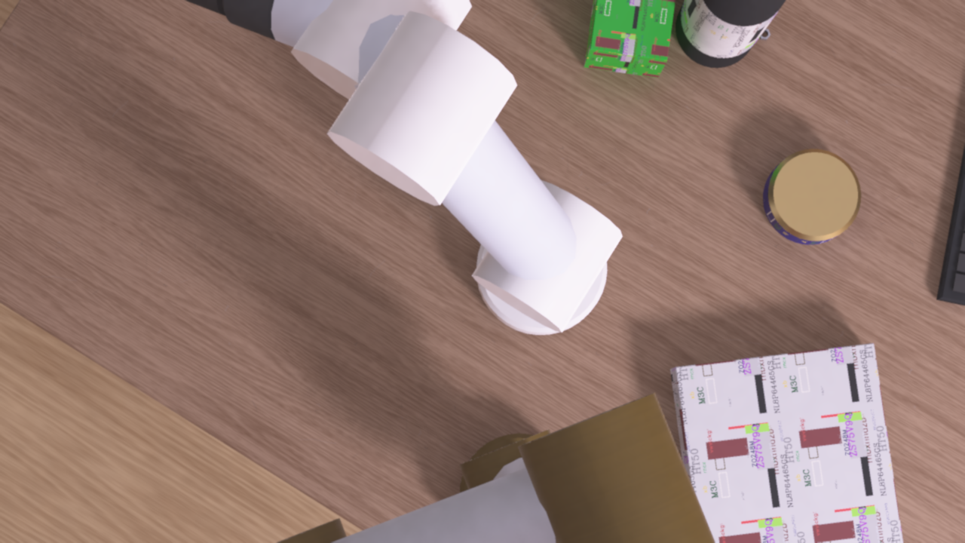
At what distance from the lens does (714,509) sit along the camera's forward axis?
145.4cm

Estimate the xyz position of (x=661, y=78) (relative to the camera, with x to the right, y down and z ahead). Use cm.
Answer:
(16.7, -18.0, 153.5)

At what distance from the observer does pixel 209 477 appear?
7.106 feet

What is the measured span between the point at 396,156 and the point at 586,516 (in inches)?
11.83

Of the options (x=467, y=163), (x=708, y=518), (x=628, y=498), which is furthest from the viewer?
(x=708, y=518)

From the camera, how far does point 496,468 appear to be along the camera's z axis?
1345 mm

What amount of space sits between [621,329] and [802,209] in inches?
7.76

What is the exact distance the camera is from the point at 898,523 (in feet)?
4.773

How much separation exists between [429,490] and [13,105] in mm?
524

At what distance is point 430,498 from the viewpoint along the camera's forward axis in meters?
1.488

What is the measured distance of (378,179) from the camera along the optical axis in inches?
59.84

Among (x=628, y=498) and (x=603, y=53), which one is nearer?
(x=628, y=498)

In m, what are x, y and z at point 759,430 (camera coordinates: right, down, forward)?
(0.247, 0.141, 1.462)

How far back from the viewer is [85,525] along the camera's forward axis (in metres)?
2.156

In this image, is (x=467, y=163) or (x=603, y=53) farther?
(x=603, y=53)

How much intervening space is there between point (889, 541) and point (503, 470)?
1.245 ft

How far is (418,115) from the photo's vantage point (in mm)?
1063
